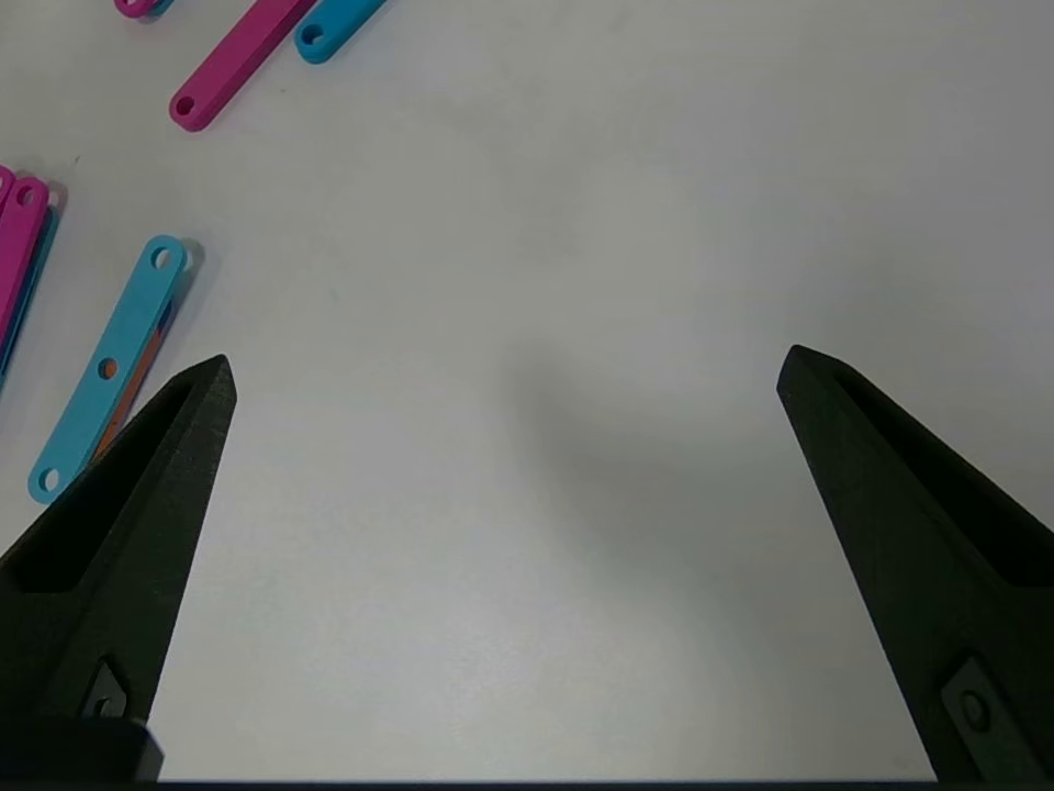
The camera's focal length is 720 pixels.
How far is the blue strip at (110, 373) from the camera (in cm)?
28.7
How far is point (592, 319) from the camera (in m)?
0.25
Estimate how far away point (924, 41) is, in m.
0.24
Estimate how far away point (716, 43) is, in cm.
26.0
